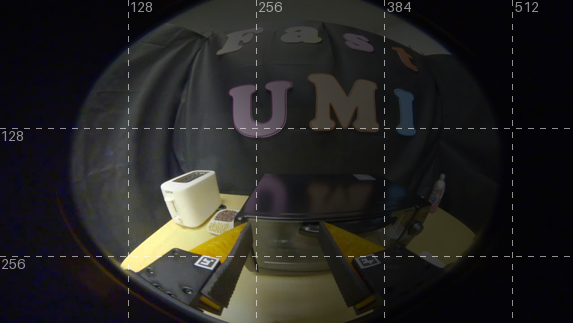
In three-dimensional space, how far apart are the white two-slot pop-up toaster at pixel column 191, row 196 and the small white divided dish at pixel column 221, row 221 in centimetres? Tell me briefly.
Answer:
Around 13cm, point to point.
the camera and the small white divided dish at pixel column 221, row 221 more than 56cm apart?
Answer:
no
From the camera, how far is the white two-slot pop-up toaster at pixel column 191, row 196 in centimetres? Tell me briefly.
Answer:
36cm, roughly.
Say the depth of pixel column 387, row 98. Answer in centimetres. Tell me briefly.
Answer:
56cm or so.
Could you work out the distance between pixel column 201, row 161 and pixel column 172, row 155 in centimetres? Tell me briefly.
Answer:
Straight line: 21cm.
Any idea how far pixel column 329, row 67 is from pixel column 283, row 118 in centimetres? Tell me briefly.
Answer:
Just about 39cm.
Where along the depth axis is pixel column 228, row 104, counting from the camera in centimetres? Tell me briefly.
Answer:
Approximately 61cm.
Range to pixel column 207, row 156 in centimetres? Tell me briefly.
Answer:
The depth is 67cm.
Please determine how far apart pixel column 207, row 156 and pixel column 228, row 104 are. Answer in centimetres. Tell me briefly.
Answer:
roughly 32cm
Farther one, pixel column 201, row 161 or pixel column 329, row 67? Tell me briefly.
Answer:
The farther one is pixel column 201, row 161.
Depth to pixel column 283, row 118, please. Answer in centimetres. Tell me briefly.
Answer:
63cm or so.
